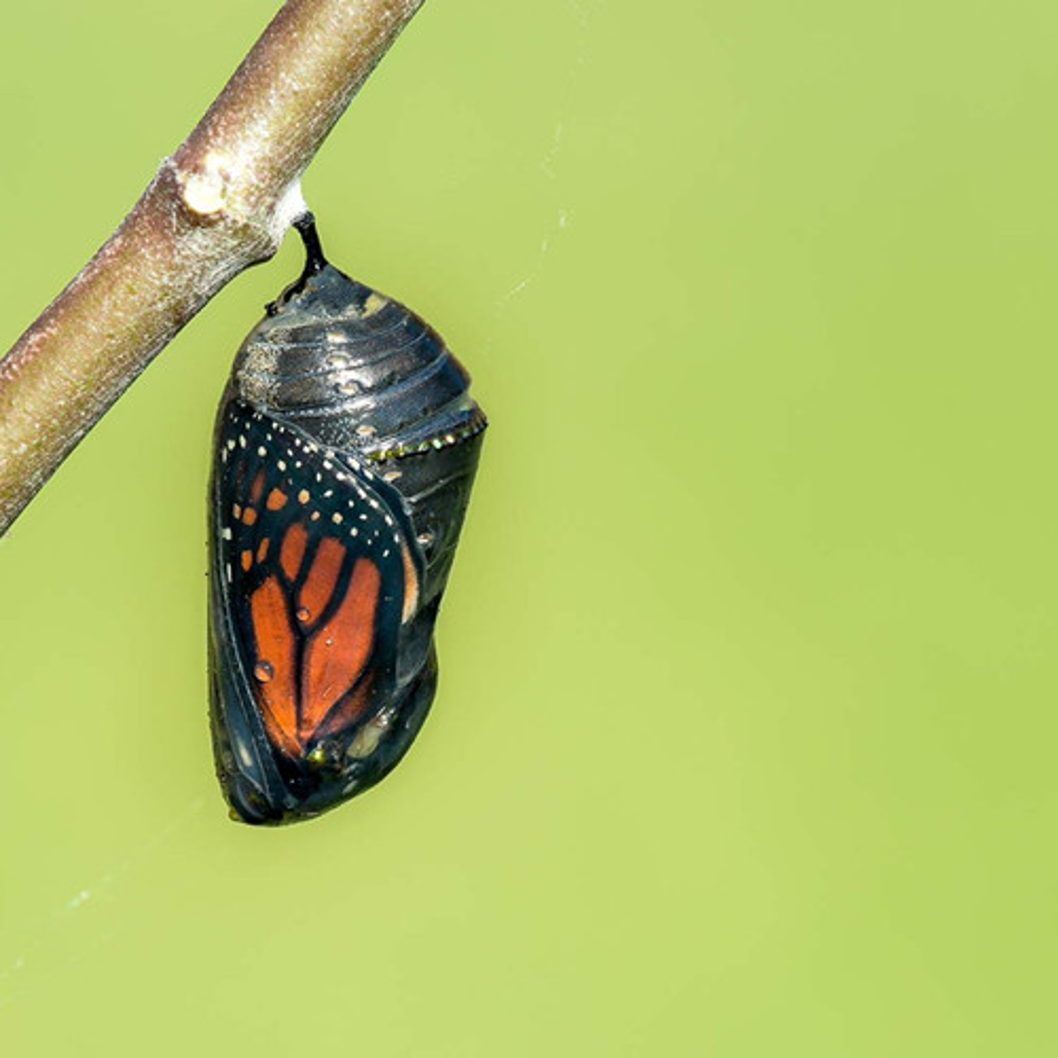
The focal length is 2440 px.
Prompt: Measure the straight-line distance from the dark pupa casing @ column 400, row 477 to the point at column 436, row 261. Tell me briefly.
Response: Best guess: 22 mm.

Prompt: Is the distance from the camera to the point at column 244, row 379 greater than the distance to the point at column 532, row 329?
Response: No

Prompt: Depth of the dark pupa casing from the viewer? Tell me briefly.
Response: I'd estimate 113 mm.

Prompt: What is the distance between the point at column 699, row 151 and the point at column 532, row 329, measured point to point? Tell me briefly.
Response: About 13 mm.

Prompt: Range to the point at column 436, row 261? Tell me briefly.
Response: I'd say 132 mm.

